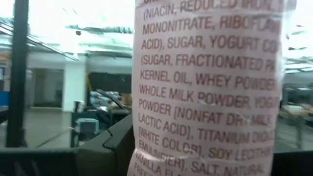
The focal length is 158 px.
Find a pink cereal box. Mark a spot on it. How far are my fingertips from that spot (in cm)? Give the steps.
Where the fingertips would meet: at (171, 115), depth ≈ 10.9 cm
Pink cereal box: at (208, 88), depth ≈ 5.3 cm
Forward = object depth - fingertip depth = 5.3 - 10.9 = -5.6 cm
Right of the fingertips ≈ 0.7 cm
Down from the fingertips ≈ -1.9 cm
Straight-line distance = sqrt(forward^2 + right^2 + down^2) = sqrt((-5.6)^2 + 0.7^2 + (-1.9)^2) = 6.0 cm
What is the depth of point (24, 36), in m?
0.514
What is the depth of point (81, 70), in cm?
478.7
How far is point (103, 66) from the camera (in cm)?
479.3
